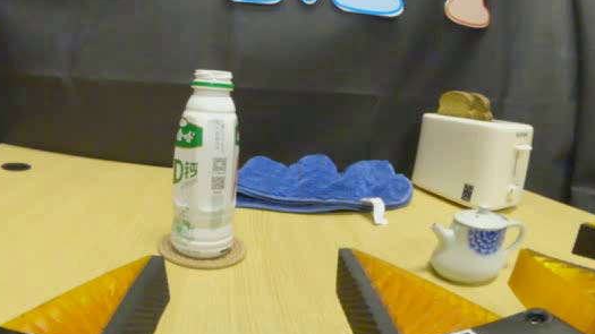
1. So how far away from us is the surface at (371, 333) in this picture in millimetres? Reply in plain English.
The surface at (371, 333) appears at a camera distance of 106 millimeters.
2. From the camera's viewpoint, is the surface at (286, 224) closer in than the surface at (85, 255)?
no
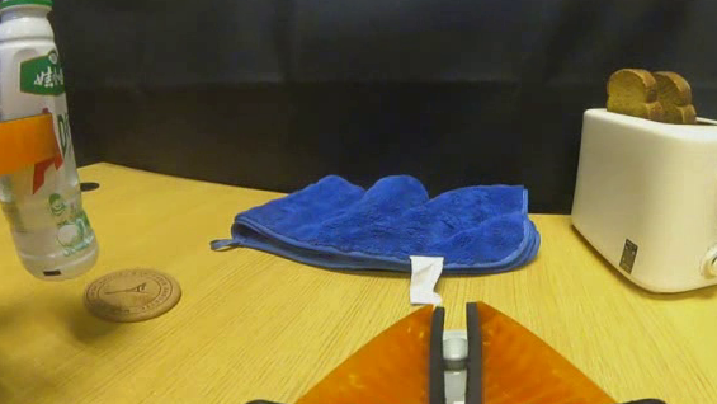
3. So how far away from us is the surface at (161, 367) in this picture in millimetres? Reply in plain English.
The surface at (161, 367) appears at a camera distance of 237 millimeters.
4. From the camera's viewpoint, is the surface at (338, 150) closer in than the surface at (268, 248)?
no
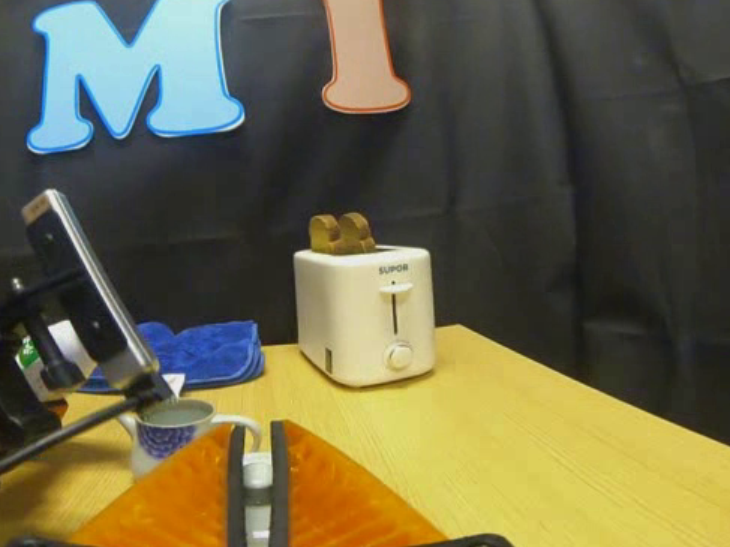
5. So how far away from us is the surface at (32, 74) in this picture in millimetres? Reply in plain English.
The surface at (32, 74) appears at a camera distance of 586 millimeters.
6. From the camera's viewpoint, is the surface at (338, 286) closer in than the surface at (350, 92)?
yes
